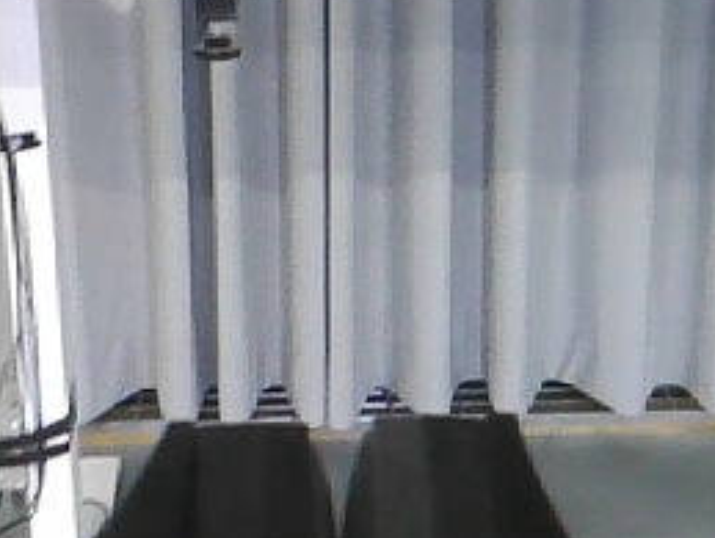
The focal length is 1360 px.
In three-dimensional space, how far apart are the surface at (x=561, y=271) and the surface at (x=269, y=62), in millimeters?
511 millimeters
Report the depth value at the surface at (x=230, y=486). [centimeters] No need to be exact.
11 centimeters
